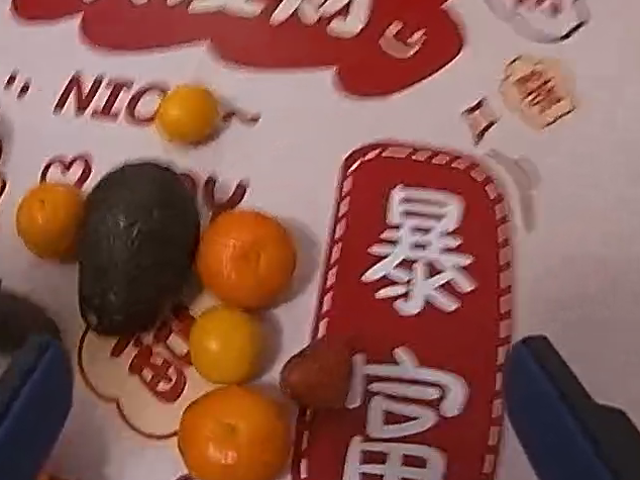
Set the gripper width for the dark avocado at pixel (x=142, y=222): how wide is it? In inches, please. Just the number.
2.0
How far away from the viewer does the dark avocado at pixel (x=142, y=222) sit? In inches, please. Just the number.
10.1
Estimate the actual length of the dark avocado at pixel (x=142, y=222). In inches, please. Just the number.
3.0
